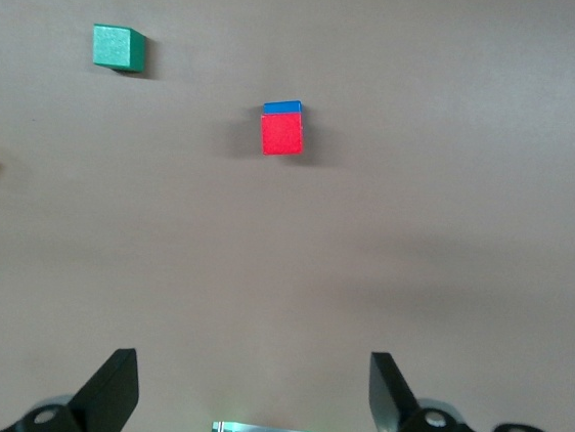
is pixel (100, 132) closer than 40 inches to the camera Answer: yep
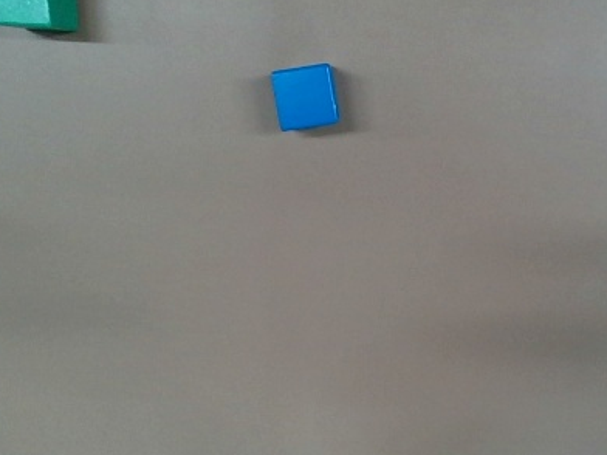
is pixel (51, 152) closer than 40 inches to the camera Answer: yep
